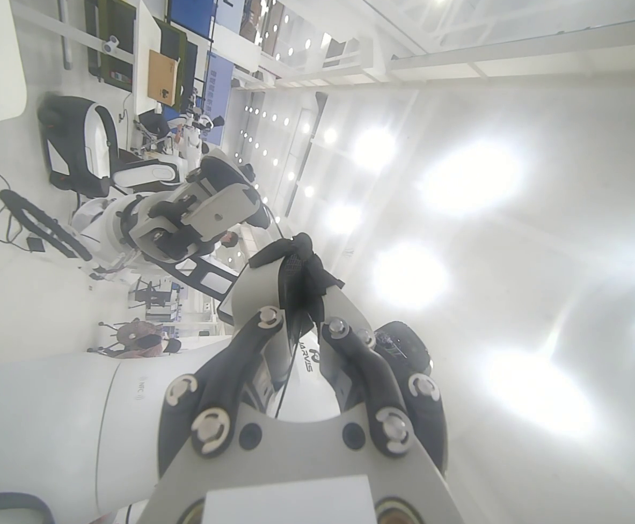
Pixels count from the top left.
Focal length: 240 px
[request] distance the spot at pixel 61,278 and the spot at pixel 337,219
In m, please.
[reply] about 3.71m
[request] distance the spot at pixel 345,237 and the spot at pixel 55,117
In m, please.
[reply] about 3.41m
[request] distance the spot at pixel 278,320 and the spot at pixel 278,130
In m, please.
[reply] about 7.42m
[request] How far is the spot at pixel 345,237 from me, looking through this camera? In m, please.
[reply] about 4.09m
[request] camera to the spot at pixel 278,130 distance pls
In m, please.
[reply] about 6.52m
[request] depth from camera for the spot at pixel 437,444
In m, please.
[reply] about 0.07m
